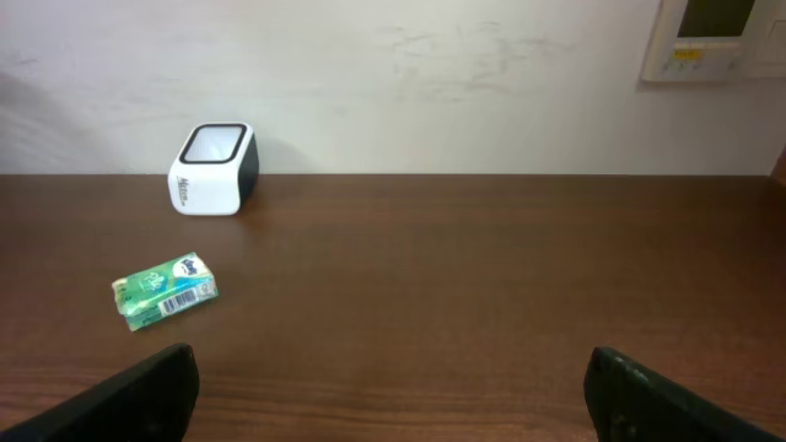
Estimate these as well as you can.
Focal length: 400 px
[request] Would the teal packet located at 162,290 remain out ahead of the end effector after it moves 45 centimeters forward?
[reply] nope
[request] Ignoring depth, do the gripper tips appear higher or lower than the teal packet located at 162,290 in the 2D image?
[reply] lower
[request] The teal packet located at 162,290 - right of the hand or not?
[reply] nope
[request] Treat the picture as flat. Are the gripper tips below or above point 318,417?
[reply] above
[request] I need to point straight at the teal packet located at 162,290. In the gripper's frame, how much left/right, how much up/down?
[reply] 19.8 centimeters left and 12.7 centimeters down
